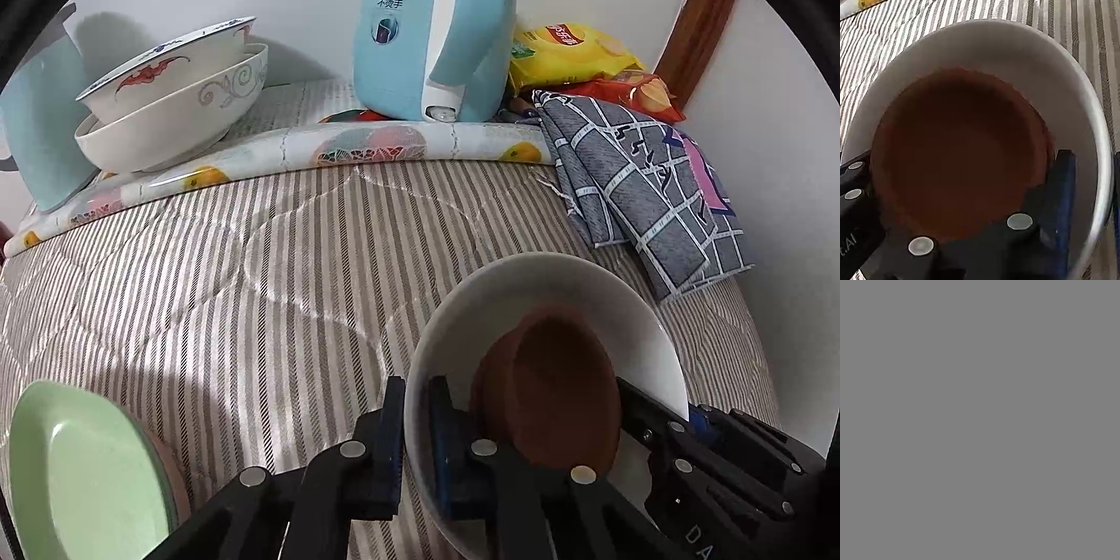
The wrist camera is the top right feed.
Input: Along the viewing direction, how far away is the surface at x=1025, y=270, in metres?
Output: ~0.074 m
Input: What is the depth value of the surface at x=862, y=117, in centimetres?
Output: ~15.2 cm
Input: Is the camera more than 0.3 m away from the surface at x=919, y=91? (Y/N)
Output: N
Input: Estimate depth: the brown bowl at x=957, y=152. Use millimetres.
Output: ~142 mm
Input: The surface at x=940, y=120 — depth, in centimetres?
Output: ~14.2 cm
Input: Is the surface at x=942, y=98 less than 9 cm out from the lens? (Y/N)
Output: N
